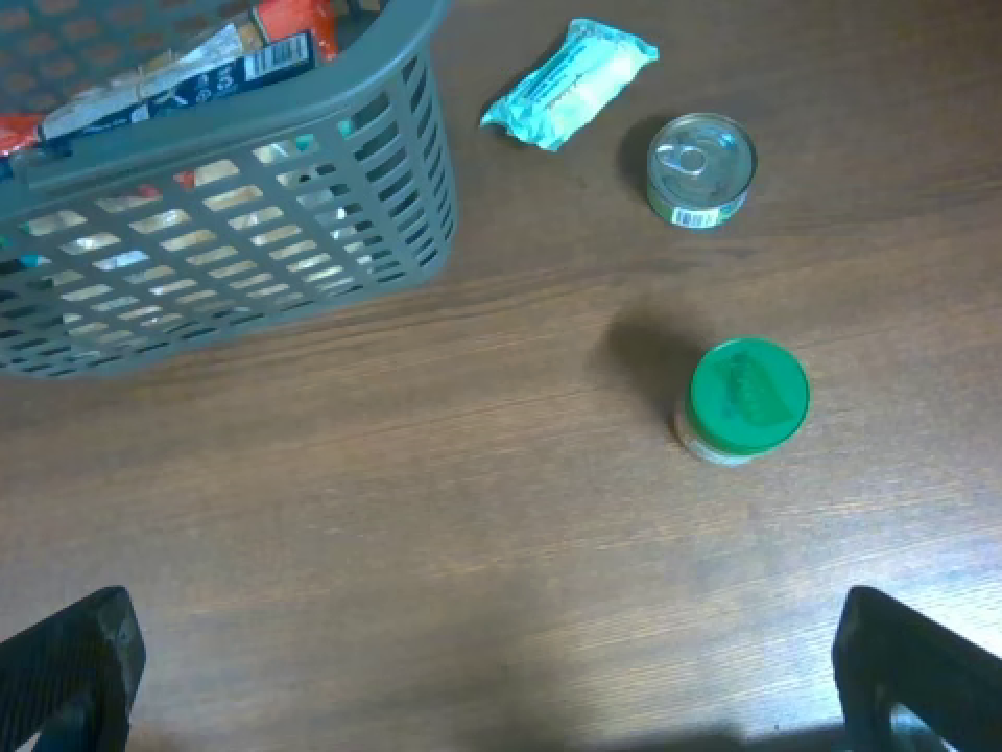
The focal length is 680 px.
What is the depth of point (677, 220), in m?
0.490
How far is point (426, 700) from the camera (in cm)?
44.8
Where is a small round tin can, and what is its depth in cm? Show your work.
Pixel: (702, 153)
Opposite edges: (701, 113), (701, 228)
Size in pixels = 228 - 113 = 115 px
Actual size: about 8.2 cm
Distance from the camera = focal length * actual size / size in pixels = 680 * 8.2 / 115 = 48.5 cm
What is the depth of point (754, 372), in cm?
38.5
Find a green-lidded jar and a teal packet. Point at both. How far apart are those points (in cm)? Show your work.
Green-lidded jar: pixel (744, 404), depth: about 38.3 cm
Teal packet: pixel (564, 92), depth: about 49.7 cm
Offset across the image: about 24.1 cm
Depth offset = 49.7 - 38.3 = 11.4 cm
Straight-line distance = sqrt(offset across the image^2 + depth offset^2) = sqrt(24.1^2 + 11.4^2) = 26.7 cm
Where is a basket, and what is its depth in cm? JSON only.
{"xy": [76, 270], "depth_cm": 32.9}
